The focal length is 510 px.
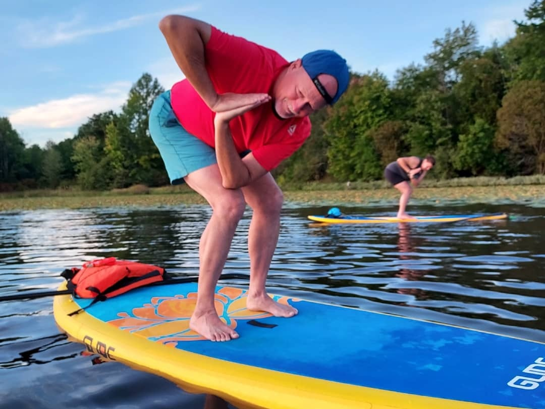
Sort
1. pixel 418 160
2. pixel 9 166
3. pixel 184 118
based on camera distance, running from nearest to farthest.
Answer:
pixel 184 118
pixel 418 160
pixel 9 166

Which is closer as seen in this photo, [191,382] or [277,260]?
[191,382]

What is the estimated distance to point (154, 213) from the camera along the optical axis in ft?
50.4

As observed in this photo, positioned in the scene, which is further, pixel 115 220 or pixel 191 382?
pixel 115 220

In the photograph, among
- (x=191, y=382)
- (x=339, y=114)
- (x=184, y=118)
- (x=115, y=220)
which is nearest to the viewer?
(x=191, y=382)

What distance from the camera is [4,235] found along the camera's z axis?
10.3 metres

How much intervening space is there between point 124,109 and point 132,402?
55097mm

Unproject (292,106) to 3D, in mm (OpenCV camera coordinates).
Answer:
(104, -499, 2611)

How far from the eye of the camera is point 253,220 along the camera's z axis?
3203mm

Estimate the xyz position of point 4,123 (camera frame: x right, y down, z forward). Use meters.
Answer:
(-30.80, -9.26, 58.78)

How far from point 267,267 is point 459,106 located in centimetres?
3956

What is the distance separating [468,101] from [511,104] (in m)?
5.17

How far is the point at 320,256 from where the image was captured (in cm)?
616

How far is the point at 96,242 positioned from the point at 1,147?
53.6 metres

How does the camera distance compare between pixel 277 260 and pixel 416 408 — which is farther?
pixel 277 260

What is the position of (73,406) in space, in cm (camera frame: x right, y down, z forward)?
(-86, 87, 221)

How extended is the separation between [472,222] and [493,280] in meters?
4.81

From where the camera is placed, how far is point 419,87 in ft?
135

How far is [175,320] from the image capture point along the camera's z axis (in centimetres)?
305

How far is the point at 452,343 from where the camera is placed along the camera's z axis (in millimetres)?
2436

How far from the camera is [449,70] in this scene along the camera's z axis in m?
40.3

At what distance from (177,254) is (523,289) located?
417cm

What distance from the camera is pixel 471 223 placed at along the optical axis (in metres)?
8.80
